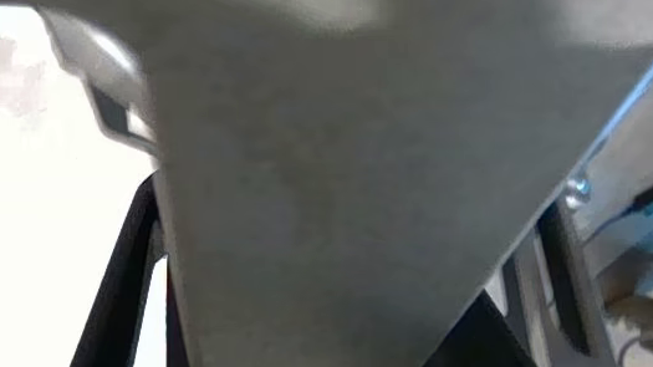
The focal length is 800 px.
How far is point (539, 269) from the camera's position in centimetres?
56.0

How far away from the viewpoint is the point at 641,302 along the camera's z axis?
78.04 inches

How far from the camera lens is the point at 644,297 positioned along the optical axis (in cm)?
200.0

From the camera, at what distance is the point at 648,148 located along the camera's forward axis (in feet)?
5.381
